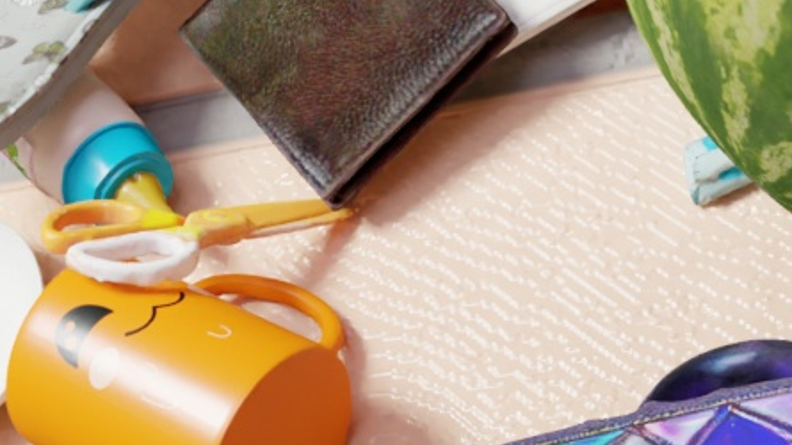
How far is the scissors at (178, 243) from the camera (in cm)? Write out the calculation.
Edges: (42, 219), (350, 217)
Real span across the view ≈ 11.3 cm
Apparent span = sqrt((350 - 42)^2 + (219 - 217)^2) = 308 px
Focal length ≈ 1630 px
Distance = focal length * real span / apparent span = 1630 * 11.3 / 308 = 59.8 cm
